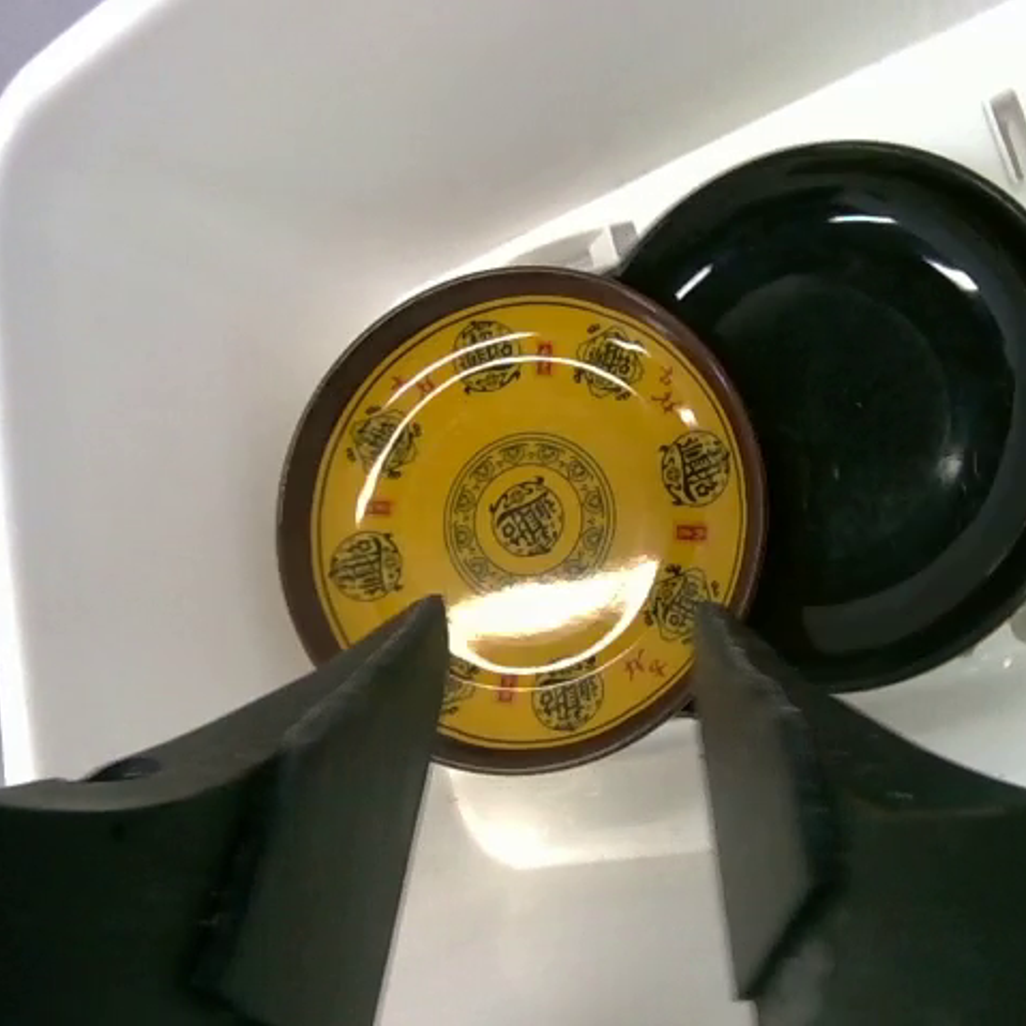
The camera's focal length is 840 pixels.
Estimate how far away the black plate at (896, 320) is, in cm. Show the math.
Real size ≈ 13.8 cm
Edge pixels: (799, 149), (985, 632)
Apparent size = √((985 − 799)² + (632 − 149)²) = 518 px
Distance = focal length × real size / apparent size = 840 × 13.8 / 518 = 22.4 cm
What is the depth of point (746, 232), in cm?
24.3
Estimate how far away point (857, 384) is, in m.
0.235
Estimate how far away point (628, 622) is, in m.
0.244
